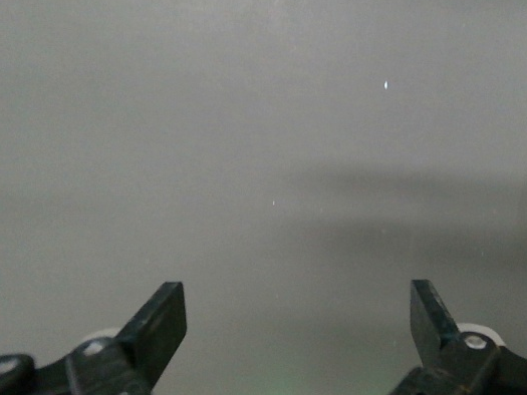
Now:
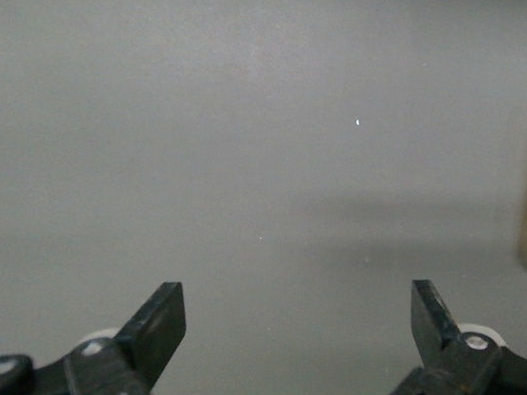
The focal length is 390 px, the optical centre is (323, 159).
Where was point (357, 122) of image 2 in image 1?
[386, 86]
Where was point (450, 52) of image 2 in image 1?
[493, 13]
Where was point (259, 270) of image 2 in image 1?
[270, 236]
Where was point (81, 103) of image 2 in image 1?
[85, 46]
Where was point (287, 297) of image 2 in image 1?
[298, 265]
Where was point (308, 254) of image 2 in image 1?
[323, 222]
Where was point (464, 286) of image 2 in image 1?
[482, 264]
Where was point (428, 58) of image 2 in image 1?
[468, 19]
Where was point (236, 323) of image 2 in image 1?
[243, 289]
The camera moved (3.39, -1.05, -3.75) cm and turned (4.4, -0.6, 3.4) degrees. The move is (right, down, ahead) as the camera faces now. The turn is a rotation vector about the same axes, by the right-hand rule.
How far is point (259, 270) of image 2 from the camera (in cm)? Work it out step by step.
In image 1: (270, 236)
Lens distortion: small
Corrected for the turn = (270, 236) rotated by (-4.4, 0.6, -3.4) degrees = (279, 270)
Parallax in x = 279 − 259 = 20 px
Pixels from centre = 279 − 323 = -44 px
Depth = (focal length × move right − pixels from centre × move ahead) / parallax = (390 × 3.39 − (-44) × (-3.75)) / 20 = (1322.1 − 165) / 20 = 1157.1 / 20 = 57.9 cm
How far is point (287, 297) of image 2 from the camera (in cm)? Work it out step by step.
In image 1: (298, 265)
Lens distortion: small
Corrected for the turn = (298, 265) rotated by (-4.4, 0.6, -3.4) degrees = (309, 299)
Parallax in x = 309 − 287 = 22 px
Pixels from centre = 309 − 323 = -14 px
Depth = (focal length × move right − pixels from centre × move ahead) / parallax = (390 × 3.39 − (-14) × (-3.75)) / 22 = (1322.1 − 52.5) / 22 = 1269.6 / 22 = 57.7 cm
